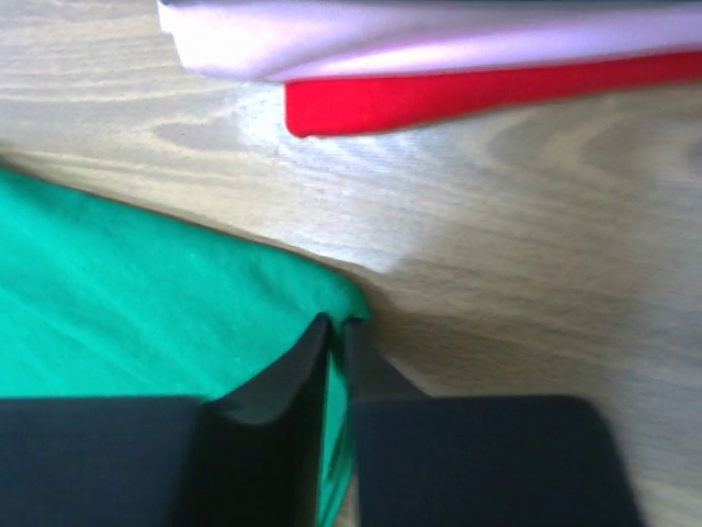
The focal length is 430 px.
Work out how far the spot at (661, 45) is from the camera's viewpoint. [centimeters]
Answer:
It's about 7.7 cm away.
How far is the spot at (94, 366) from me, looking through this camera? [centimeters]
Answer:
22.4 cm or so.
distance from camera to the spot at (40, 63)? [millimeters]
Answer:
Around 191 mm.
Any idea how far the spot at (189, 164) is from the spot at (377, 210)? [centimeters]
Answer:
Roughly 8.1 cm.
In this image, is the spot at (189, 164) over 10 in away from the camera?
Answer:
no
